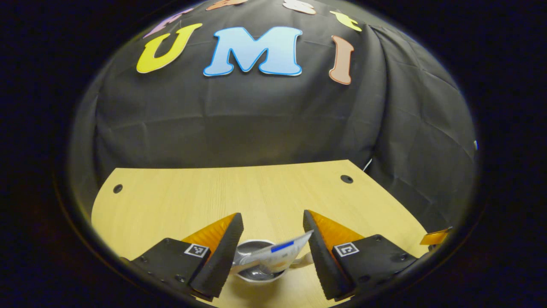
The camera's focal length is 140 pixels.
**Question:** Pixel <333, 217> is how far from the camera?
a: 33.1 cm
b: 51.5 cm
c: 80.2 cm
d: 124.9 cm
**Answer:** a

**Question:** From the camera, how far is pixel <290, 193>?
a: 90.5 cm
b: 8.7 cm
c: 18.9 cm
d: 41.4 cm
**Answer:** d

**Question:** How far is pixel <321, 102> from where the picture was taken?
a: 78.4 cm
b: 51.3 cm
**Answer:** b

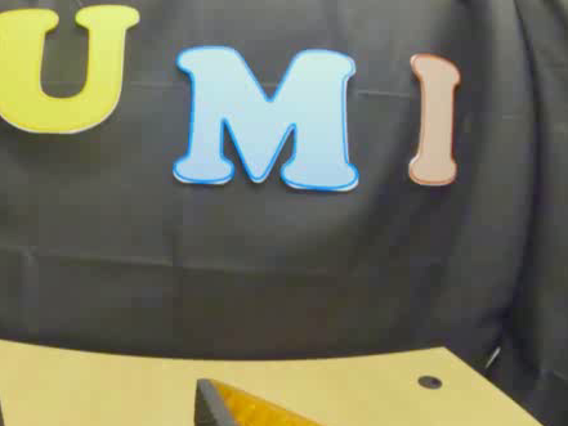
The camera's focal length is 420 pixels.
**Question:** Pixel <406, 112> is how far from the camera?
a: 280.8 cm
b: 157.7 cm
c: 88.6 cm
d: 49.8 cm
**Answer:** c

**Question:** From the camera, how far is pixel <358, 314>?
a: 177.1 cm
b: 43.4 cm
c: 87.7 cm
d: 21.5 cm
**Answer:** c

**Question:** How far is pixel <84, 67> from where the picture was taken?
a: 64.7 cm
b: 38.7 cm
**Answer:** a

